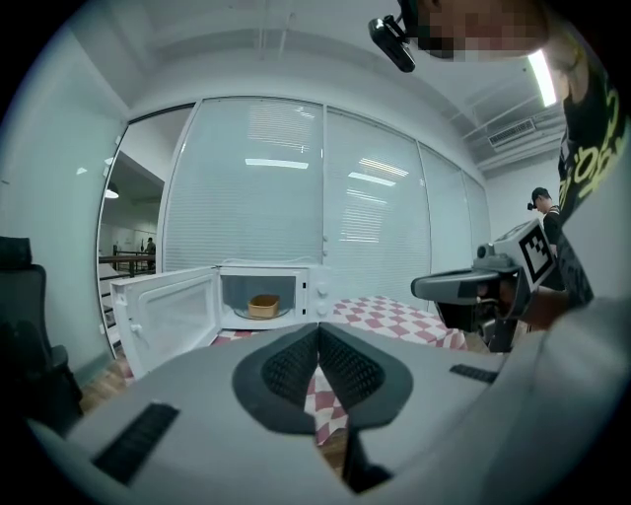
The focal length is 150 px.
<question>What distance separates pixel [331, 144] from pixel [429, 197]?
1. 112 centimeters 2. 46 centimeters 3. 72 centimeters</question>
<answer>1</answer>
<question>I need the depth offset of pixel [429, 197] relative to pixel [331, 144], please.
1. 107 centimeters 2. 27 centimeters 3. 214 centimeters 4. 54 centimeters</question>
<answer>2</answer>
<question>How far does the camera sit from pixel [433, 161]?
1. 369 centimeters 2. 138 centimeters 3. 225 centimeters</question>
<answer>2</answer>
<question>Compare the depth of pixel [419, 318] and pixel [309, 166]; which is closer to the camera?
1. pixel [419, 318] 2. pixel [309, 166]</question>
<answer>1</answer>
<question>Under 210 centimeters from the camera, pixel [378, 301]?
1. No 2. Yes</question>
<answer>2</answer>
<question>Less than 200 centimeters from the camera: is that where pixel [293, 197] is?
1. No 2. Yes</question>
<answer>2</answer>
